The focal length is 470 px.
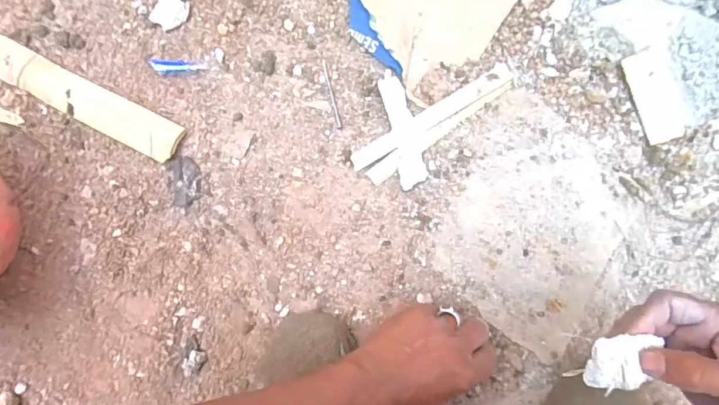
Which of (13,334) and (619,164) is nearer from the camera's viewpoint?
(619,164)

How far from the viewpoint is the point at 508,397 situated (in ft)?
1.493

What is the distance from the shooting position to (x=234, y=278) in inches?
19.68

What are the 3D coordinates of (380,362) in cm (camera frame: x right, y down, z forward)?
(1.8, 13.1, 38.1)

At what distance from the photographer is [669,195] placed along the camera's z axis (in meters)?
0.473

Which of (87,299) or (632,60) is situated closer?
(632,60)

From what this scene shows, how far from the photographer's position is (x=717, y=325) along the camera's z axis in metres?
0.320

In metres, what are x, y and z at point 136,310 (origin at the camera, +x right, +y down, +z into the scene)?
(-0.235, 0.114, 0.492)

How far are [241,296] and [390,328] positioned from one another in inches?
7.24

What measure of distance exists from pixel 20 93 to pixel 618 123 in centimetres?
61.5

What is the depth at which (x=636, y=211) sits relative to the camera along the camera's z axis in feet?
1.507

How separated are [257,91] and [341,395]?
305 millimetres

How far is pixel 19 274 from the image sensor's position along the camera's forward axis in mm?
514

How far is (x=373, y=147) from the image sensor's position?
46.2 cm

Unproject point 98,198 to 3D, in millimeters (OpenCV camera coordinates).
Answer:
(-277, -4, 494)

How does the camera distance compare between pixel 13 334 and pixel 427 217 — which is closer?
pixel 427 217

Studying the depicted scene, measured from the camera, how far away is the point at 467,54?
1.520 feet

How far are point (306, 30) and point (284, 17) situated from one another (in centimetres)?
2.6

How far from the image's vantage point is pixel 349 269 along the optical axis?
1.554ft

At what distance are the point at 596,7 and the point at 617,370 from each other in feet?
1.101

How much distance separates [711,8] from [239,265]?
0.536 metres
